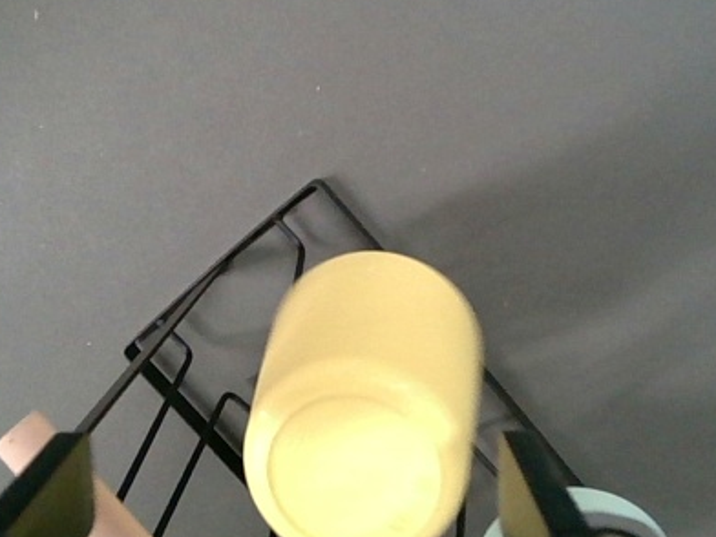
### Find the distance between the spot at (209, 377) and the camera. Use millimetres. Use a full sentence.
The distance from the camera to the spot at (209, 377) is 362 millimetres.

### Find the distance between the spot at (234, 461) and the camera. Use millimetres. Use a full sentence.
The distance from the camera to the spot at (234, 461) is 373 millimetres.

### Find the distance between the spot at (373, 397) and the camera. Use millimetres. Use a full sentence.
The distance from the camera to the spot at (373, 397) is 190 millimetres.

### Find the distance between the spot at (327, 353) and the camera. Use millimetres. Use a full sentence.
The distance from the camera to the spot at (327, 353) is 198 millimetres.

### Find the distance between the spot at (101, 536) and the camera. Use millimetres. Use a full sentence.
The distance from the camera to the spot at (101, 536) is 174 millimetres.

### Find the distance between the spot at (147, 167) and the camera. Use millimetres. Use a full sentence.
The distance from the camera to the spot at (147, 167) is 332 millimetres.

